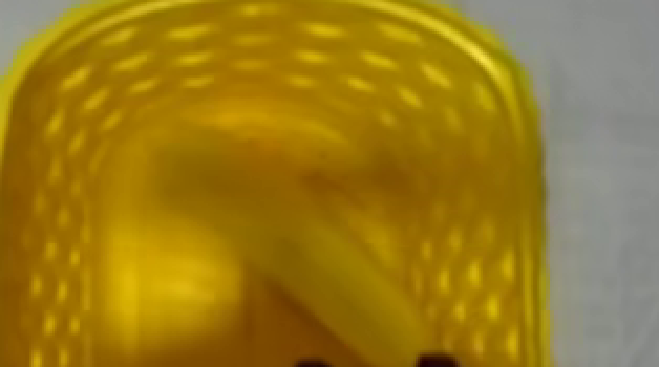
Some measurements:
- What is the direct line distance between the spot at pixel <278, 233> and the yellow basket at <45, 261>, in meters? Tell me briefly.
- About 0.102 m, straight-line.
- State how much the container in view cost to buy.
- I can't tell its price from a photo.
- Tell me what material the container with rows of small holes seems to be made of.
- It seems to be made of plastic.
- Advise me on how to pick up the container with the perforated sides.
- Grip it by the rim.
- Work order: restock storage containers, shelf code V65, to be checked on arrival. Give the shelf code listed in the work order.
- V65
